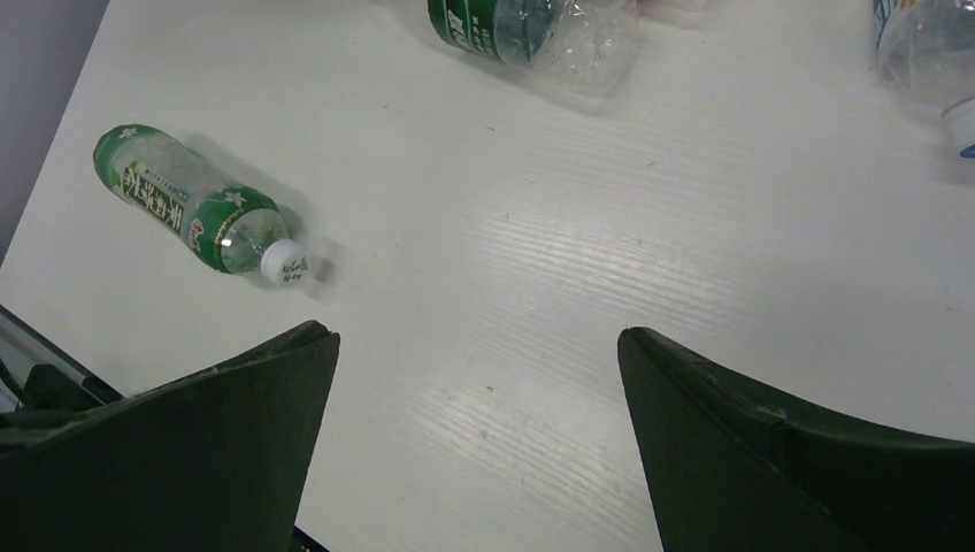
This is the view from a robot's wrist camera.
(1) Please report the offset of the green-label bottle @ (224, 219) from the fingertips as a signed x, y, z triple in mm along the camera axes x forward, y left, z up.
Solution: (181, 171, 55)
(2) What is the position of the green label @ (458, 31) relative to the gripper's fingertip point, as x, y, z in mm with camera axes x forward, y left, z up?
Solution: (157, 13, 168)
